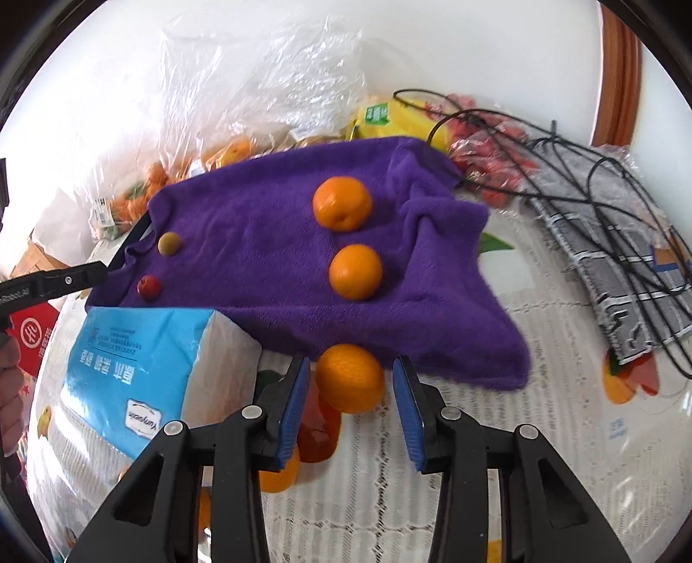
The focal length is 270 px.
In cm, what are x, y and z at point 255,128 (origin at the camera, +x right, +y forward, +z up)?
(-11.5, 26.4, 20.2)

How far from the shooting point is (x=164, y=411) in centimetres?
8.4

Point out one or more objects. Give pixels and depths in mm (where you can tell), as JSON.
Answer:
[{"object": "small red fruit", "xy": [149, 287], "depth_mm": 194}, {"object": "yellow-green fruit", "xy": [169, 244], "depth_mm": 225}, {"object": "blue-and-white tissue pack", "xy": [143, 368], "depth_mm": 95}, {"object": "grey patterned cloth", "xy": [606, 260]}, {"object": "purple towel", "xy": [268, 243], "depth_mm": 215}]

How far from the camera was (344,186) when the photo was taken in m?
0.181

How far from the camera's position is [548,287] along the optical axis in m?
0.148

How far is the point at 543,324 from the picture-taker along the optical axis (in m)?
0.136

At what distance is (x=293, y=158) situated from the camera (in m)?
0.257

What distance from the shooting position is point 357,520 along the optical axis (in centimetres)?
9.6

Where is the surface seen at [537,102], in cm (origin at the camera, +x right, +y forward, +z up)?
(29.2, 25.5, 30.1)

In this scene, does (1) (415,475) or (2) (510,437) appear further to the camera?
(1) (415,475)

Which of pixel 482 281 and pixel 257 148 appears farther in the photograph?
pixel 257 148

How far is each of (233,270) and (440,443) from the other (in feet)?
0.633

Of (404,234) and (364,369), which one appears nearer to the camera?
(364,369)

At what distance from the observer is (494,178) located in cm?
19.1

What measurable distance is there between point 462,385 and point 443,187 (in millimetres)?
130

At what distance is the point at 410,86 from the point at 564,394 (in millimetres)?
389

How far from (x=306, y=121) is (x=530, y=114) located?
345 millimetres

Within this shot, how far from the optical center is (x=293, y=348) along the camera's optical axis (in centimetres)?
14.8
